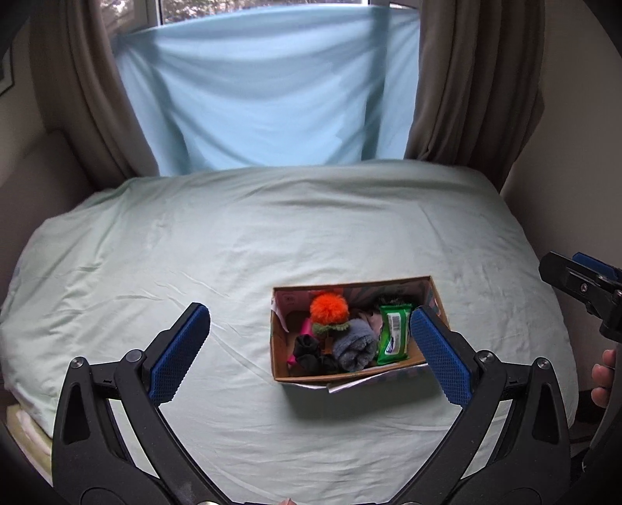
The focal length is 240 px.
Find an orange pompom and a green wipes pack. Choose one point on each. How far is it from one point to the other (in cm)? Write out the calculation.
Orange pompom: pixel (329, 307), depth ~ 40.6 cm
Green wipes pack: pixel (393, 333), depth ~ 37.3 cm
Difference in the image plane ~ 12.0 cm
Depth difference = 40.6 - 37.3 = 3.3 cm
Total distance = sqrt(difference in the image plane**2 + depth difference**2) = sqrt(12.0**2 + 3.3**2) = 12.4 cm
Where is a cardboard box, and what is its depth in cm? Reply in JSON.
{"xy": [290, 302], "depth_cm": 45.0}
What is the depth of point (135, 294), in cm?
50.5
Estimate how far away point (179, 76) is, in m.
0.69
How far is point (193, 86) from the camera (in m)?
0.72
